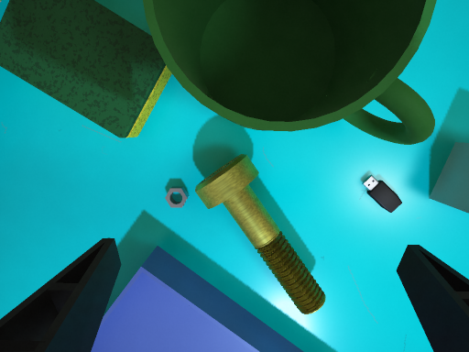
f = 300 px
> Test item: indicate whether the sponge at (85, 60) is located left or right of the gripper.
Left
> Side of the plug at (382, 193) with respect to the end effector: left or right?
Right
> To get my fingers lined up with the mug at (298, 60), which way and how far do I move sideways?
2.9 cm to the right
> How far does the hand have to reach forward to get level with the nut at (172, 201)?
8.6 cm
> To get my fingers lined up with the nut at (172, 201), which way and how far do I move sideways?
5.1 cm to the left
> Looking at the gripper, is the spot at (420, 101) off to its left or its right?
Right
> How far is the mug at (298, 60) in front of your fingers, counting only the direction they point?
11.8 cm
